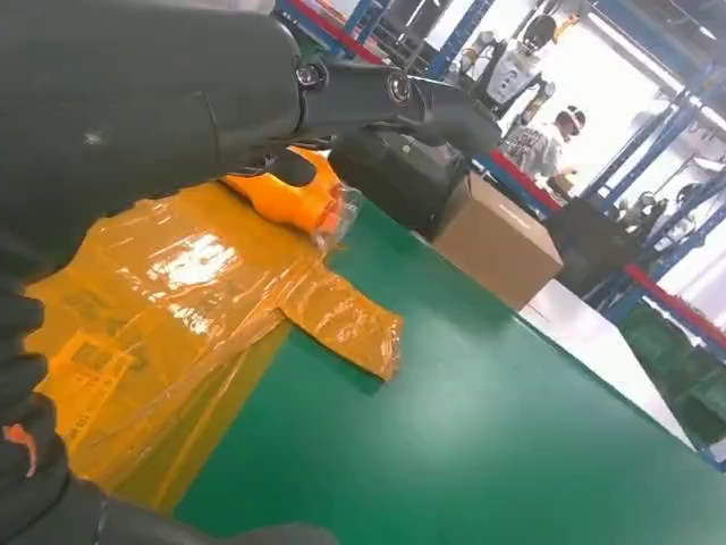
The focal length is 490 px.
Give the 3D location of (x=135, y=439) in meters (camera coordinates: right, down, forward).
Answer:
(-0.127, 0.094, 0.277)

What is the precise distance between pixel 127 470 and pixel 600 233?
1.98 m

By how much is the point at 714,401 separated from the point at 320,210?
2.69 metres

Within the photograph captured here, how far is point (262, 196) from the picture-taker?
1.851ft

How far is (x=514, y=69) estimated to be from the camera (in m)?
3.11

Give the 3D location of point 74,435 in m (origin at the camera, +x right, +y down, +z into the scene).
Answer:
(-0.150, 0.085, 0.258)

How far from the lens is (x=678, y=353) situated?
95.09 inches

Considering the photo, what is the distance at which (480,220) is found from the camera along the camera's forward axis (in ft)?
2.88

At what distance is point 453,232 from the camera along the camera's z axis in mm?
892

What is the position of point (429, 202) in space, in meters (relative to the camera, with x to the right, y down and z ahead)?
(0.124, -0.129, 0.897)

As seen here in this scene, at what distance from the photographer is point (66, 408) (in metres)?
0.27

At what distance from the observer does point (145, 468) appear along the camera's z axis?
271mm

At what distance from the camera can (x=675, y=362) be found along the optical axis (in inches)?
95.22

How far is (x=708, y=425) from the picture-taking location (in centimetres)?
240.5
